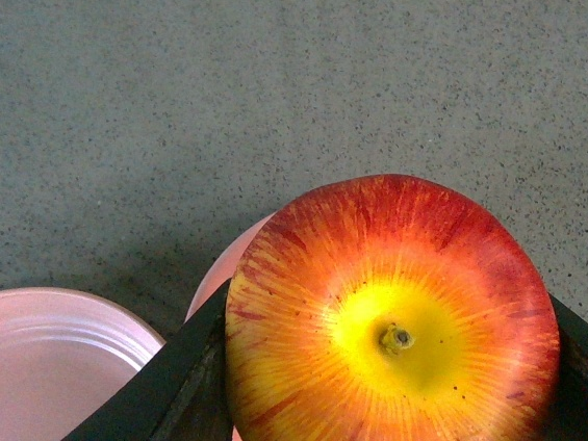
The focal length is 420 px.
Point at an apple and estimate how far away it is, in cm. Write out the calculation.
Position in the image: (391, 315)
Edge pixels: (226, 307), (552, 307)
Size in pixels = 552 - 226 = 326 px
True size ≈ 6.1 cm
Distance = focal length × true size / size in pixels = 420 × 6.1 / 326 = 7.9 cm
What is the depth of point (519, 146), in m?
0.277
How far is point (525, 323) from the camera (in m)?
0.074
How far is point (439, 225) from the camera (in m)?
0.079
